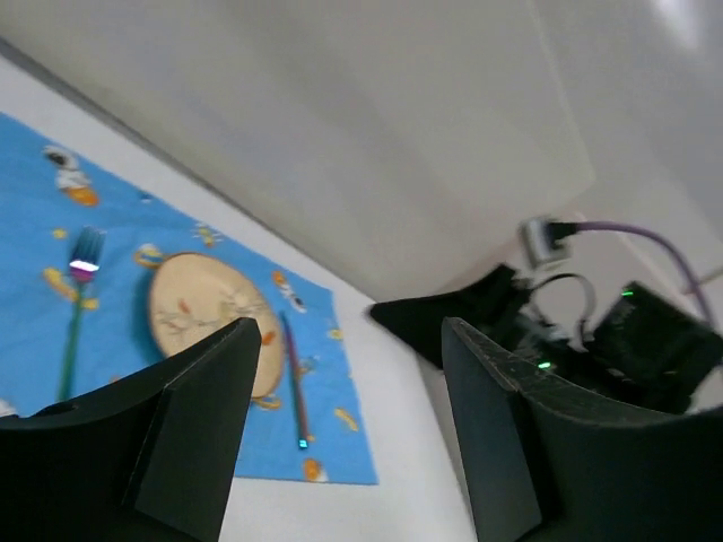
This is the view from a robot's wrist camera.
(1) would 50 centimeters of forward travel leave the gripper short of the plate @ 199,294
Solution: Nope
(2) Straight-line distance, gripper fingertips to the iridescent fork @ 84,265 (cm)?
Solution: 39.8 centimeters
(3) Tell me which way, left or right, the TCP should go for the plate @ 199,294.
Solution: Left
